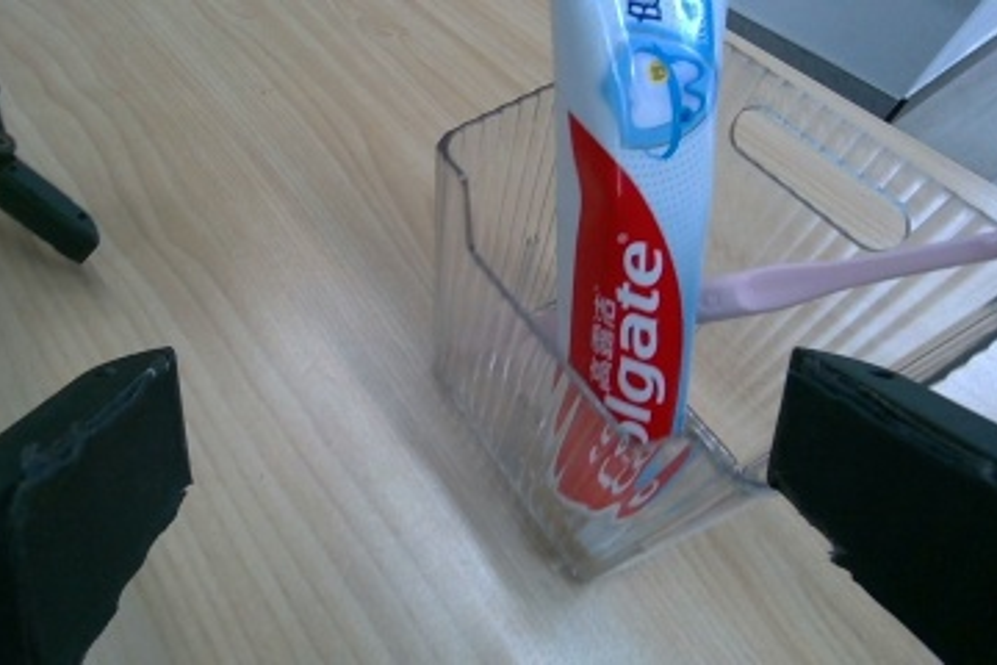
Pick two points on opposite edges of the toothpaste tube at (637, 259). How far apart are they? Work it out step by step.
Real size ~ 3.6 cm
Opposite edges: (558, 259), (702, 259)
Size in pixels = 702 - 558 = 144 px
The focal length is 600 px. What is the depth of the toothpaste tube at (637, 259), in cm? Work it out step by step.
Distance = focal length * real size / size in pixels = 600 * 3.6 / 144 = 15.0 cm
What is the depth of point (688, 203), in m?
0.147
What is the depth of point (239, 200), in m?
0.286
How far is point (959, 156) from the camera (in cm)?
127.8
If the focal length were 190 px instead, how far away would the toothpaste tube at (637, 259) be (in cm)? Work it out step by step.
Distance = focal length * real size / size in pixels = 190 * 3.6 / 144 = 4.8 cm
